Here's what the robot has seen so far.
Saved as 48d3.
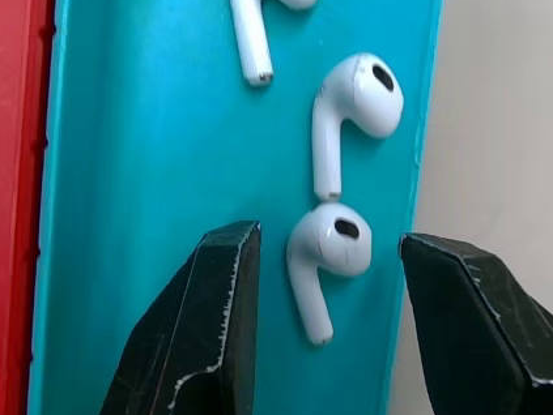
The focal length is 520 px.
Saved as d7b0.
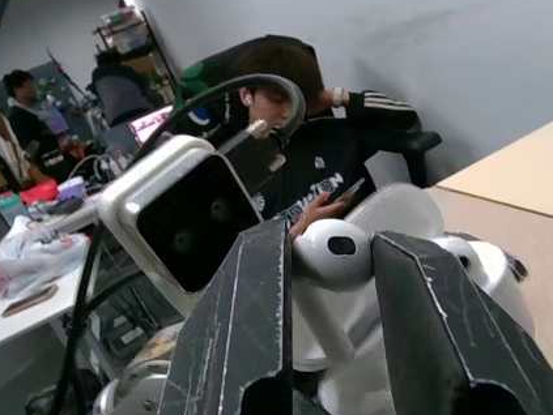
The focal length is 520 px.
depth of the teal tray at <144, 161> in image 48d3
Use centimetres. around 10.9 cm
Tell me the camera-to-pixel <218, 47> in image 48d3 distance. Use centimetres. around 10.5 cm
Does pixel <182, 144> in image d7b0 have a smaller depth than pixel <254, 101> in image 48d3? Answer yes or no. no
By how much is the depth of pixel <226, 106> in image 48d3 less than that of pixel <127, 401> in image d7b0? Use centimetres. 15.1 cm
